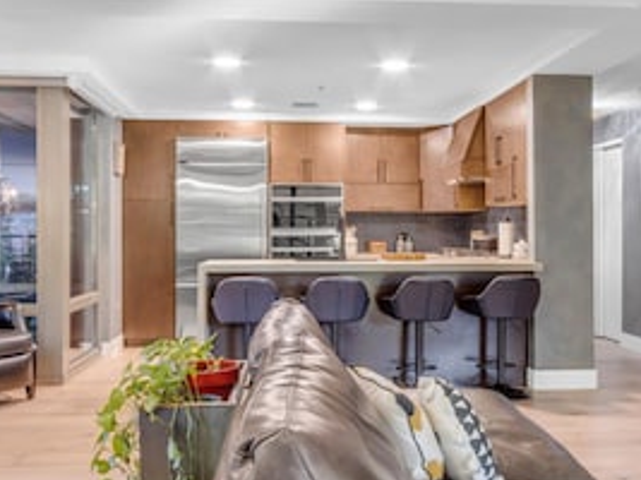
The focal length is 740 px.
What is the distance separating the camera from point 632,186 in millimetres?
7198

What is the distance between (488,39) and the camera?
16.2ft

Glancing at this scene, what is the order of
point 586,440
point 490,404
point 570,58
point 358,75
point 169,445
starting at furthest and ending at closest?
1. point 358,75
2. point 570,58
3. point 586,440
4. point 490,404
5. point 169,445

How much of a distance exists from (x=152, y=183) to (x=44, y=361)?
255 cm

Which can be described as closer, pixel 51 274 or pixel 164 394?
pixel 164 394

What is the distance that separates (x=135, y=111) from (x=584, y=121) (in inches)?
171

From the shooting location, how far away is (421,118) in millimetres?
7946

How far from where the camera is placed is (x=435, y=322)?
5.39 metres

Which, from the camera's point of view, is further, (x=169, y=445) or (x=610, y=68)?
(x=610, y=68)

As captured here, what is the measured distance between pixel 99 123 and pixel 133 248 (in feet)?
4.32

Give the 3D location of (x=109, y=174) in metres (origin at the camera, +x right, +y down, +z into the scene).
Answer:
(-2.06, -0.64, 7.33)

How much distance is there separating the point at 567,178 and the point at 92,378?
13.2 feet

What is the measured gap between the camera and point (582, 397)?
5174 mm

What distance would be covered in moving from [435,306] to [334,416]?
3723mm

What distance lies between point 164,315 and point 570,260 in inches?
165

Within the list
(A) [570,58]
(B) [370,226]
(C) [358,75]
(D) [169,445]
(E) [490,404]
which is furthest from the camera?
(B) [370,226]

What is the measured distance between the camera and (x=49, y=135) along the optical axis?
19.1 feet

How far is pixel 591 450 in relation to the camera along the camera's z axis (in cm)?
393

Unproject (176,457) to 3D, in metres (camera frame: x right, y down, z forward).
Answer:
(-0.44, 0.66, 2.26)

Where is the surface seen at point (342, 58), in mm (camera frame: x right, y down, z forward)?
(165, -1338, 5527)

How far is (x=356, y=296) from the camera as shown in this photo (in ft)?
15.8

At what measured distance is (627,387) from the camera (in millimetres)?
5464

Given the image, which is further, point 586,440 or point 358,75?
point 358,75
